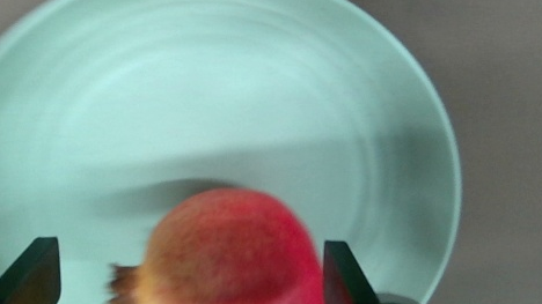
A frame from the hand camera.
<question>Should the gripper go up or down in the onboard camera view so it's aimed squarely at the green plate @ x=165, y=82?</question>
<answer>up</answer>
<question>Which direction, left or right, aligns the end effector with the green plate @ x=165, y=82?</question>
<answer>left</answer>
<question>What's the camera depth reading for the green plate @ x=165, y=82? Use cm.</question>
<answer>roughly 19.9 cm</answer>
